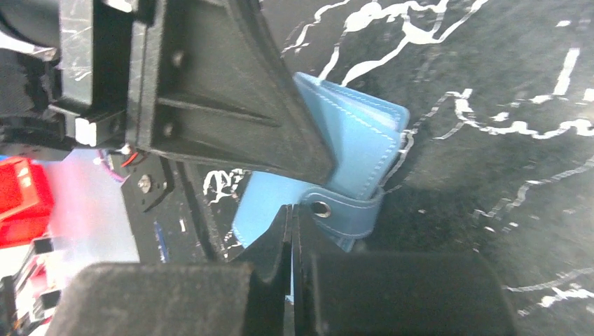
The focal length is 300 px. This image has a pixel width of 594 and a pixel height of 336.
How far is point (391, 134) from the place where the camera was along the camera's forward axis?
13.1cm

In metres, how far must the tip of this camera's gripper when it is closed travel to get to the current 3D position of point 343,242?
0.034

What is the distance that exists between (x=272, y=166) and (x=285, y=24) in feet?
0.379

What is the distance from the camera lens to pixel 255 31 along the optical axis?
0.111 meters

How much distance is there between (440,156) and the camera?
14.4 cm

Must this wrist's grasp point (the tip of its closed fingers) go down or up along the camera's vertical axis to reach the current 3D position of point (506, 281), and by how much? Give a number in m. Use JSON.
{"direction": "down", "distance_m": 0.029}

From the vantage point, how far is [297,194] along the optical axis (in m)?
0.151

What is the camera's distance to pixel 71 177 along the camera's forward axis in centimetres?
50.9

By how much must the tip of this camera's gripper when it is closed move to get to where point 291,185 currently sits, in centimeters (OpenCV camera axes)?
(0.5, -1.0, 0.6)

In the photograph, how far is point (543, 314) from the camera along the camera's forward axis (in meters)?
0.121

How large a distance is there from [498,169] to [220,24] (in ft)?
0.417

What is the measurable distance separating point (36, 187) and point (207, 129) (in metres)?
0.631

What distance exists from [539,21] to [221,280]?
15.3 cm

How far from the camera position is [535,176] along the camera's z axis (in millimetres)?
121

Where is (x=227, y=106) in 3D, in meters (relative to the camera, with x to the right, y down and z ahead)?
(-0.029, -0.027, 0.124)

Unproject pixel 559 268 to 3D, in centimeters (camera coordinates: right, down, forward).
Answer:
(10.3, 3.8, 11.8)

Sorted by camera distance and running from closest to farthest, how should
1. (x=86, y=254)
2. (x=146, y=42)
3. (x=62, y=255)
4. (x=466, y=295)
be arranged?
(x=466, y=295) < (x=146, y=42) < (x=86, y=254) < (x=62, y=255)

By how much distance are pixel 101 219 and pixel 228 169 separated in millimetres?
297

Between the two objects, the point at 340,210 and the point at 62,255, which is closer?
the point at 340,210

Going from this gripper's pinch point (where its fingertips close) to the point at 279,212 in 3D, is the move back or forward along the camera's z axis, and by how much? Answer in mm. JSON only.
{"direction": "back", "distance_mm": 23}

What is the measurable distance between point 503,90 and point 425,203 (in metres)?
0.060

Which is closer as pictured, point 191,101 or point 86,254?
point 191,101

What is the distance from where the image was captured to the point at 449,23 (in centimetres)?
14.0

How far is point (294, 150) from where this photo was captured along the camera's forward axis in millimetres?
135

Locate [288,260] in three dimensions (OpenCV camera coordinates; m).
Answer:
(-0.002, 0.023, 0.078)

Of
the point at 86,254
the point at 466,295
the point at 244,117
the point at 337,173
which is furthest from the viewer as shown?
the point at 86,254

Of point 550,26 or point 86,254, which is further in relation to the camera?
point 86,254
